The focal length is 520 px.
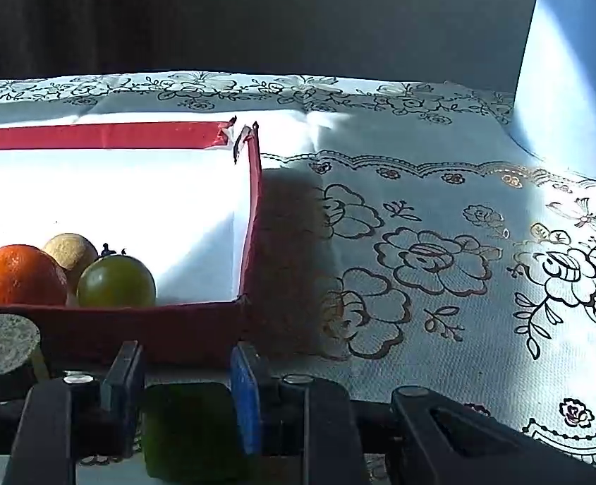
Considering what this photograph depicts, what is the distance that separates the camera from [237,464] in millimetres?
160

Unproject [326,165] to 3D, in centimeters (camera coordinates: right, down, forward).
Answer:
(2.1, -5.5, 38.1)

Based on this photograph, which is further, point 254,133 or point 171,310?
point 254,133

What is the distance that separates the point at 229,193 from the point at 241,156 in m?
0.031

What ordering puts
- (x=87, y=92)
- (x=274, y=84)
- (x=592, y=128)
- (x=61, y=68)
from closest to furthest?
1. (x=592, y=128)
2. (x=87, y=92)
3. (x=274, y=84)
4. (x=61, y=68)

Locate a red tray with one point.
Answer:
(150, 330)

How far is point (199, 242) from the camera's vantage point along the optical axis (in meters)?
0.286

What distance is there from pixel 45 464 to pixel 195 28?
1.276 m

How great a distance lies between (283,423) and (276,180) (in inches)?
10.79

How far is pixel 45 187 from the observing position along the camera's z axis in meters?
0.318

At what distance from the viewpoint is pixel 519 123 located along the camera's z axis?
18.40 inches

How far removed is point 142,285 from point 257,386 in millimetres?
121

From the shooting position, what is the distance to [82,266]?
0.229 meters

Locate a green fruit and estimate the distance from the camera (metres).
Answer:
[116, 281], 0.205 metres

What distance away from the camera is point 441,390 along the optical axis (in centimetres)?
21.0

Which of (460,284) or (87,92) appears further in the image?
(87,92)

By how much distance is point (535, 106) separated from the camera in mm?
444

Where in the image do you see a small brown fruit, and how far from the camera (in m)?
(70, 250), 0.228 m

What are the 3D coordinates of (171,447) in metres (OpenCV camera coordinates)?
(-0.037, 0.064, 0.152)

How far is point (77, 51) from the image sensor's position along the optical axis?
3.492 ft
